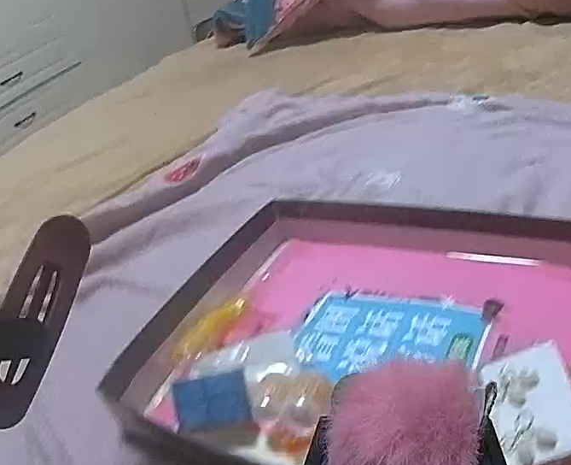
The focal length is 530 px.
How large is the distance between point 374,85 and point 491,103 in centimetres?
26.1

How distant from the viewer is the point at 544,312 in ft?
0.988

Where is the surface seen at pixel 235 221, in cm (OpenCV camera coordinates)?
(-4.6, -1.0, 48.6)

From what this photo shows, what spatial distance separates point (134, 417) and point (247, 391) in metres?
0.071

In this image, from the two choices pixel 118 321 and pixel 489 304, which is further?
pixel 118 321

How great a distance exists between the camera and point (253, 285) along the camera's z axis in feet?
1.356

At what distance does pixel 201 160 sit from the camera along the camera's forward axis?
0.616 metres

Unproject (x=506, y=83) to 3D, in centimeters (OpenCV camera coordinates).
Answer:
(31.7, -23.2, 71.2)

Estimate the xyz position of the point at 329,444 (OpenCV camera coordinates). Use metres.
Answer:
(0.008, 0.043, 0.100)

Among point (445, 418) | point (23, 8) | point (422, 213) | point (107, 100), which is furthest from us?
point (23, 8)

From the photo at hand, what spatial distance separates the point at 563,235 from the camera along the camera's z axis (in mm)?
326

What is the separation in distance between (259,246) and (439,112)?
31.0 centimetres

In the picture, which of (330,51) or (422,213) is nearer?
(422,213)

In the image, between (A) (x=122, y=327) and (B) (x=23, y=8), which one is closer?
(A) (x=122, y=327)

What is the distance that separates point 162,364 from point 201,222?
0.586ft

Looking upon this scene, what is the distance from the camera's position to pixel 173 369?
35.4cm

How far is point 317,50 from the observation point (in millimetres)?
1222

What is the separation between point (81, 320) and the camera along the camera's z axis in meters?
0.441

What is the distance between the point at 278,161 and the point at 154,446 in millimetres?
367

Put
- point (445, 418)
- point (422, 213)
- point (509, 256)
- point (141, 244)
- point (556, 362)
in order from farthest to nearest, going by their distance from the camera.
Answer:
point (141, 244) > point (422, 213) > point (509, 256) > point (556, 362) > point (445, 418)

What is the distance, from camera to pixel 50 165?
0.986 metres

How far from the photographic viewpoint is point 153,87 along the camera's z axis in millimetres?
1335

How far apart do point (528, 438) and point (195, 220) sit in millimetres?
377
